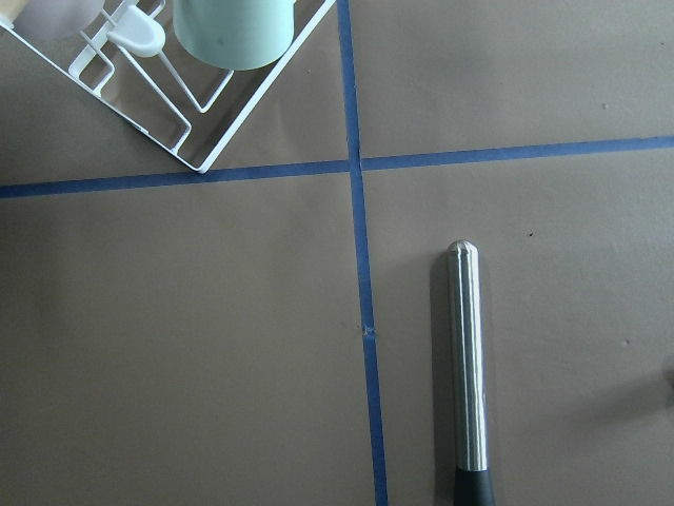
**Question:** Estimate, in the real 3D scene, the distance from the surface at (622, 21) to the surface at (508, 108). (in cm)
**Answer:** 12.0 cm.

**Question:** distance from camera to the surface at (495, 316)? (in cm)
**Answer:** 38.9 cm.

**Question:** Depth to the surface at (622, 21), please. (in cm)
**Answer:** 39.8 cm.

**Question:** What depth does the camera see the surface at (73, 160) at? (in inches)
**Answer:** 15.2 in.

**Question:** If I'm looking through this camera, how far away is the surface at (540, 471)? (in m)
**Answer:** 0.385 m.

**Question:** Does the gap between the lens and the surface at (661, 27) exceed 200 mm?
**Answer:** Yes.

